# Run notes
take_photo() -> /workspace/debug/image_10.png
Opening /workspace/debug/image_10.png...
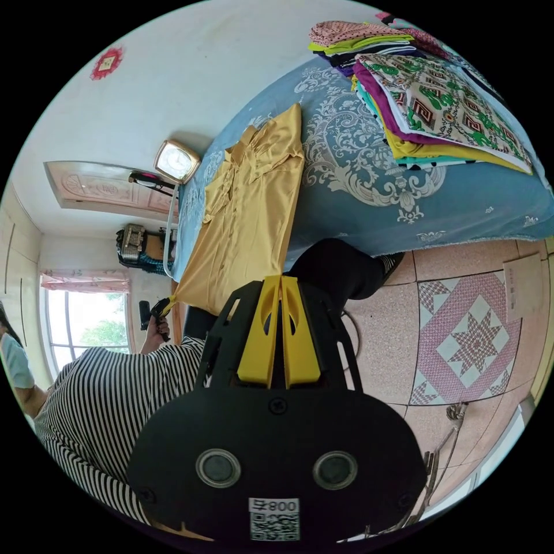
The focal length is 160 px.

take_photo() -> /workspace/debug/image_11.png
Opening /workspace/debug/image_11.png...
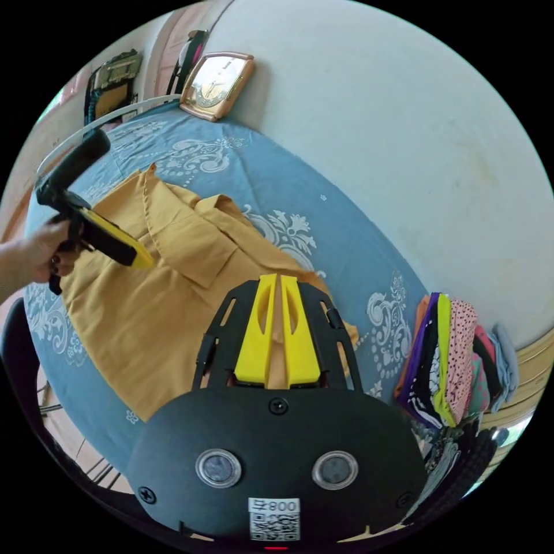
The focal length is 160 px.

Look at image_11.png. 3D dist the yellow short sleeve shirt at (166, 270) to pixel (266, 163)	533 mm
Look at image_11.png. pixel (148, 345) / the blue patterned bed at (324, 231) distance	541 mm
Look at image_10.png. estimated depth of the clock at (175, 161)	1159 mm
